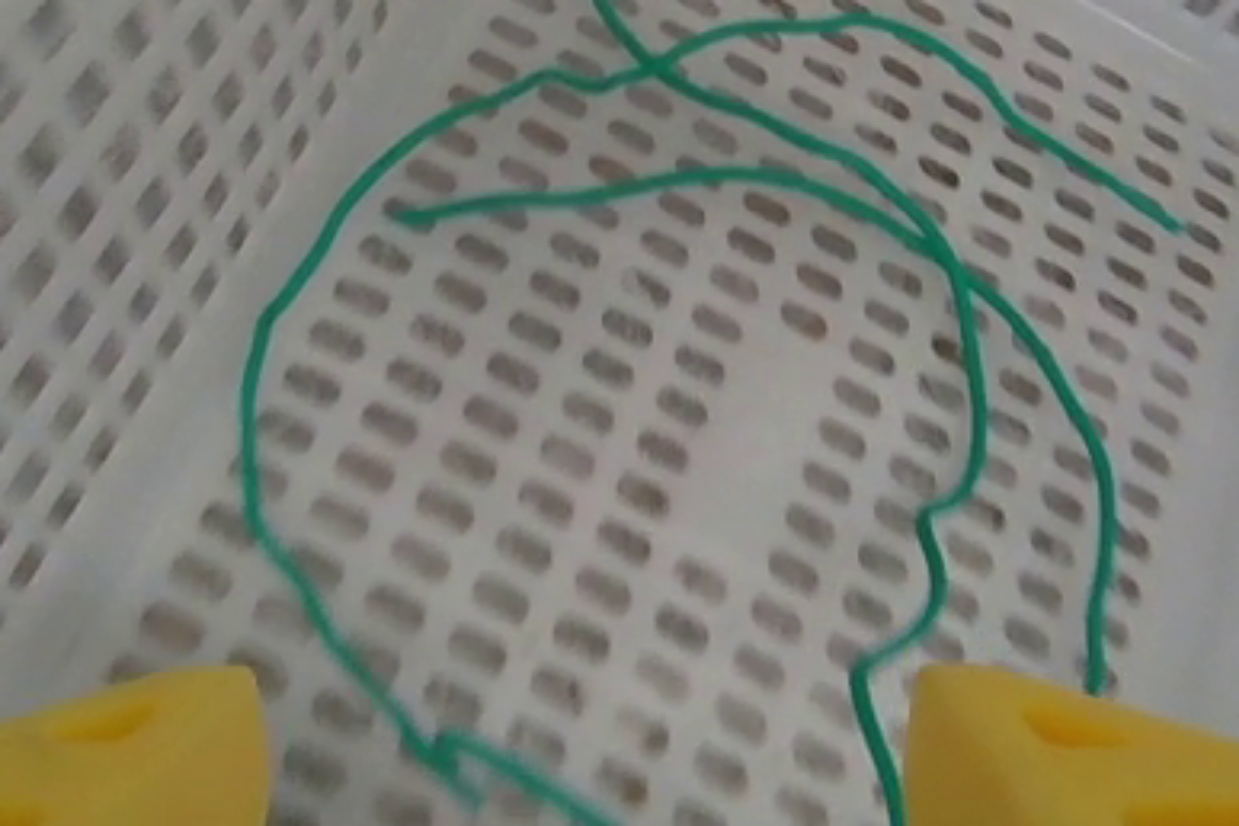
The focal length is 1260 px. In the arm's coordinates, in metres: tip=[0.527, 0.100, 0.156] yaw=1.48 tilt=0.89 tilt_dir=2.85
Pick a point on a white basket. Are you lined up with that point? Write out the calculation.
White basket: pixel (11, 139)
Going straight down, the gripper lands at: (399, 781)
Offset right in the image ~ -0.060 m
Offset up in the image ~ 0.070 m
Image right, in the arm's axes = (cos(yaw), sin(yaw)) = (cos(1.48), sin(1.48)) = (0.091, 0.996)
Image up, in the arm's axes = (-sin(yaw), cos(yaw)) = (-0.996, 0.091)
Move = offset right * image right + offset up * image up = -0.060 * (0.091, 0.996) + 0.070 * (-0.996, 0.091) = (-0.075, -0.053) m
Goal = tip + move = (0.527, 0.100) + (-0.075, -0.053) = (0.452, 0.047) m
Distance to move = sqrt((-0.075)**2 + (-0.053)**2) = 0.092 m
Lined up (within 0.02 m)? 0.092 >= 0.02, so no
